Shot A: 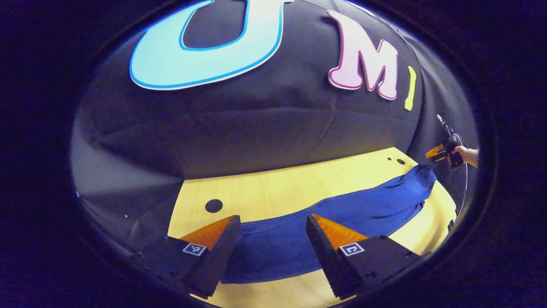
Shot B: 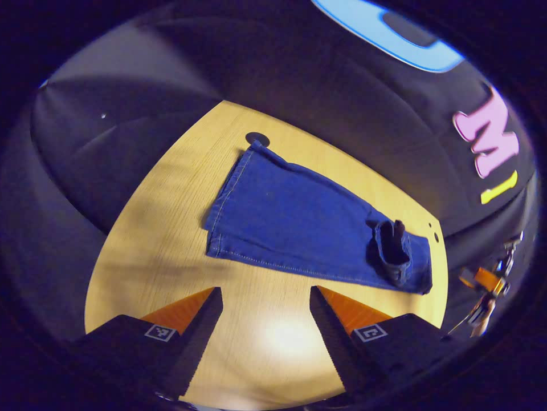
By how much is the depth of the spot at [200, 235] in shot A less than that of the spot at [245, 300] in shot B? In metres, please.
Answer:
0.119 metres.
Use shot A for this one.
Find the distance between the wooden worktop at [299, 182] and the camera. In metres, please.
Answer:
About 0.409 metres.
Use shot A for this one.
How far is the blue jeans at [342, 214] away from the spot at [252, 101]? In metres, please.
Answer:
About 0.360 metres.
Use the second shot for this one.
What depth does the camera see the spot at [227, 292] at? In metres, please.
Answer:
About 0.201 metres.
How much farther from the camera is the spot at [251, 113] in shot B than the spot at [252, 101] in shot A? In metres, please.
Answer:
0.161 metres.
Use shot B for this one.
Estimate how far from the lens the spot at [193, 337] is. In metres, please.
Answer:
About 0.063 metres.
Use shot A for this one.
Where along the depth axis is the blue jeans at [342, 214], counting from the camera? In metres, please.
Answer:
About 0.286 metres.
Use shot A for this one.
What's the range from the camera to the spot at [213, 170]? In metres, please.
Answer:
About 0.388 metres.
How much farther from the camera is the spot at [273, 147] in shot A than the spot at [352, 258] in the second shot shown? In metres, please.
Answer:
0.059 metres.
